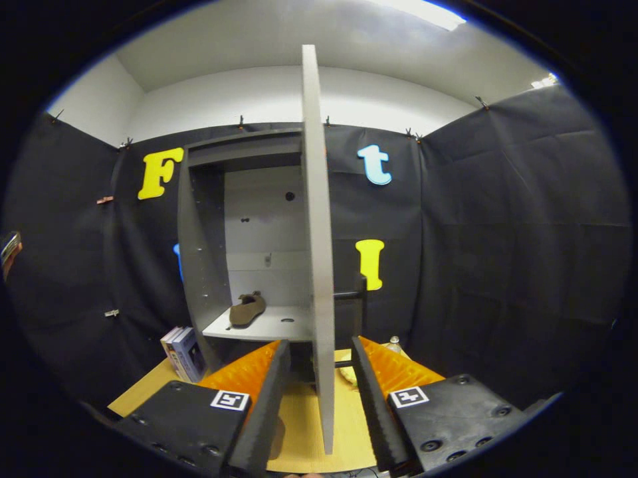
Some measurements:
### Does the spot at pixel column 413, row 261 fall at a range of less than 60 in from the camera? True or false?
True

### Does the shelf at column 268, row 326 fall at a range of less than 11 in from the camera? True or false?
False

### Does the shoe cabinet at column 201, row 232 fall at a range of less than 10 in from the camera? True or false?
False

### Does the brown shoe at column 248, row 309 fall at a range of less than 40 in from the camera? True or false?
True

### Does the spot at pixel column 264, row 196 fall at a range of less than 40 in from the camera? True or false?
True

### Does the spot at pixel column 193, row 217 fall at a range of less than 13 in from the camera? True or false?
False

